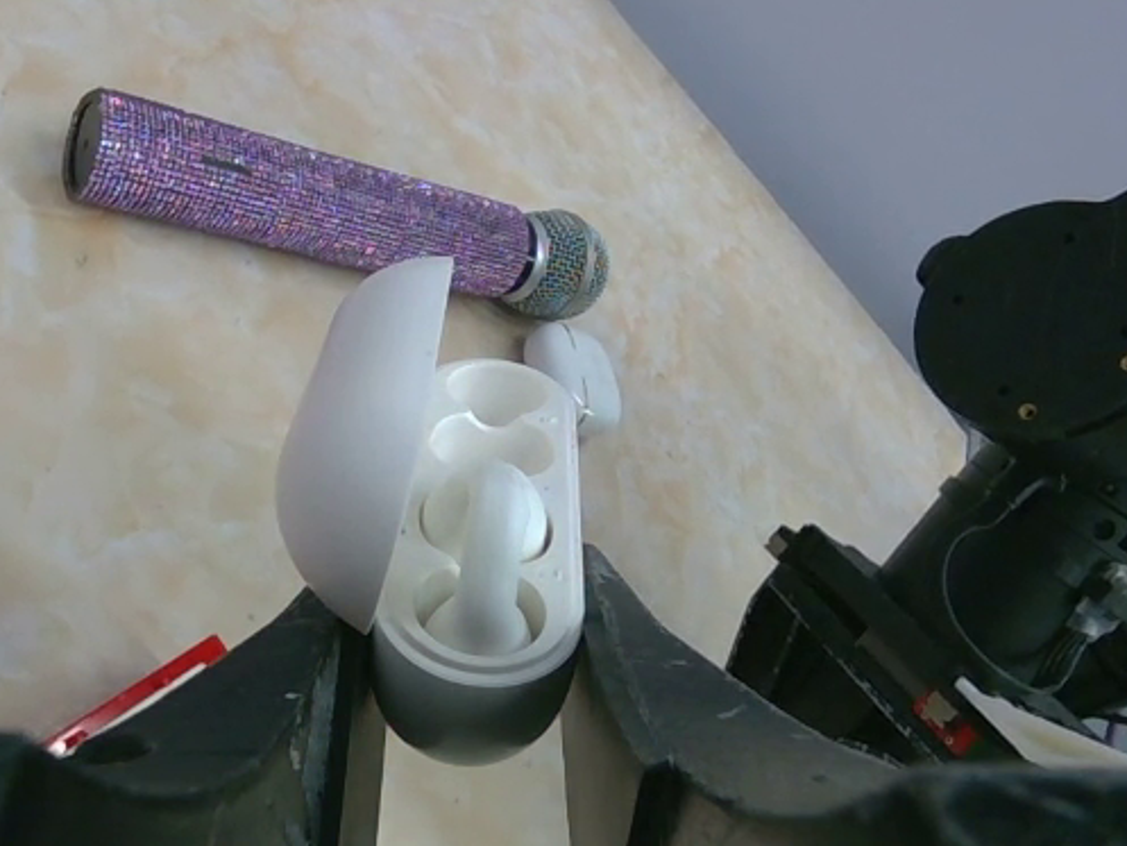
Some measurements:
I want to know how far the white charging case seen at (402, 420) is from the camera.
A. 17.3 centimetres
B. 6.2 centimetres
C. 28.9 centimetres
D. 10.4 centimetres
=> D
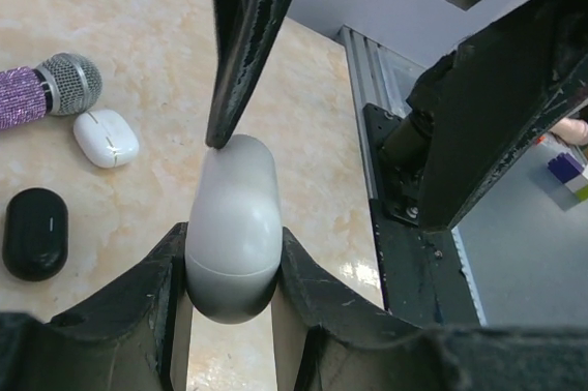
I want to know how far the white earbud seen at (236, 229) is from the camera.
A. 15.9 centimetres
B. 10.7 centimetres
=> B
